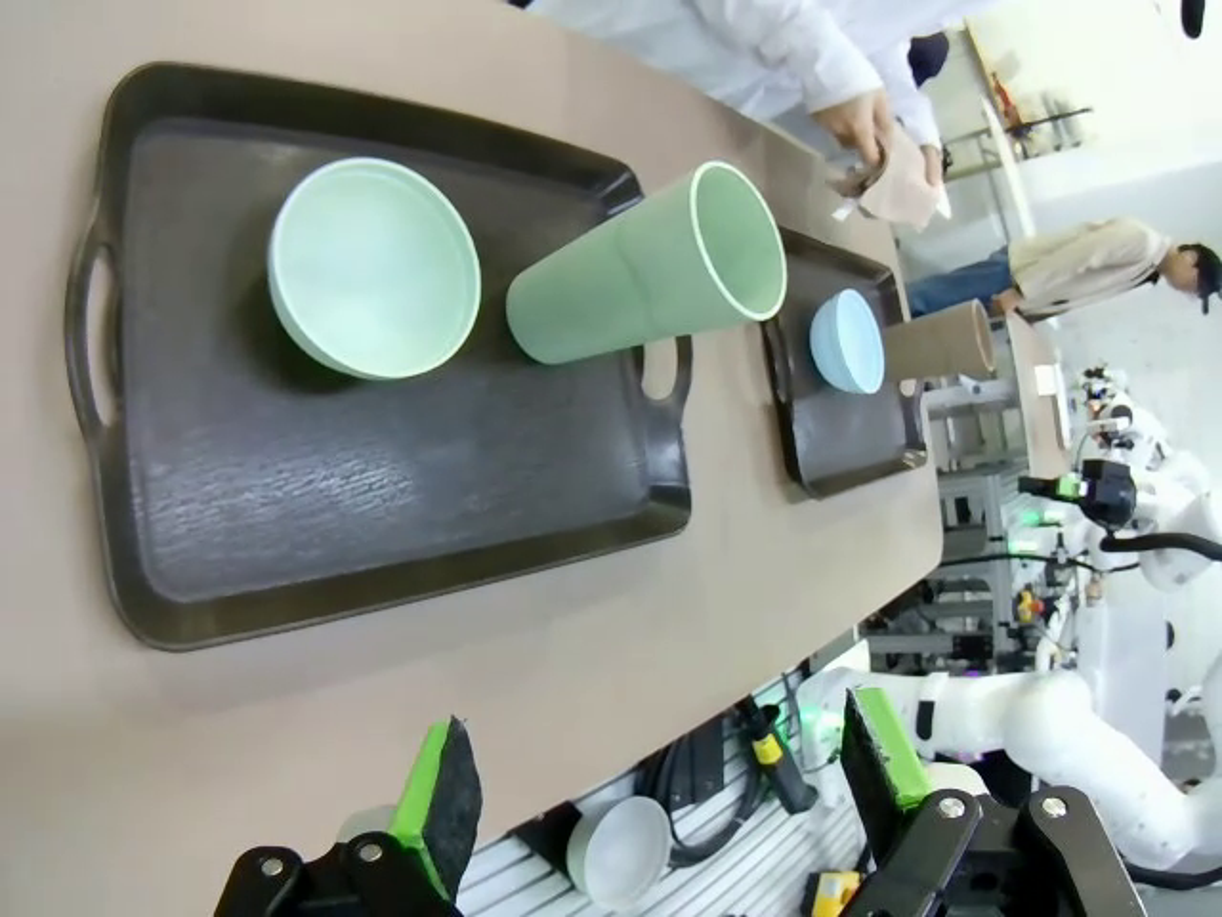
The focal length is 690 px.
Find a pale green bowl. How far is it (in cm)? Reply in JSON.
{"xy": [377, 264], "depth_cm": 35.8}
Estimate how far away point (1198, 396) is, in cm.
318.4
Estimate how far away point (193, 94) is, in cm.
27.8
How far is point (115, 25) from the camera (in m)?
0.253
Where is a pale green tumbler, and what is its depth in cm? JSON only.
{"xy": [640, 291], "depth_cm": 35.1}
